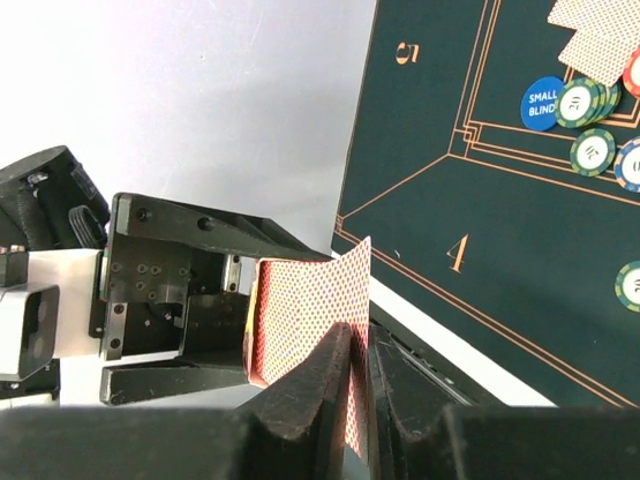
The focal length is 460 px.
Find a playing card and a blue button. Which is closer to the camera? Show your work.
Playing card: at (329, 293), depth ≈ 16.1 cm
Blue button: at (539, 98), depth ≈ 42.1 cm
Compare the depths: 16.1 < 42.1
Answer: playing card
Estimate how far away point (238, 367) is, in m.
0.269
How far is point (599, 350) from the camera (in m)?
0.382
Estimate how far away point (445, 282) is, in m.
0.533
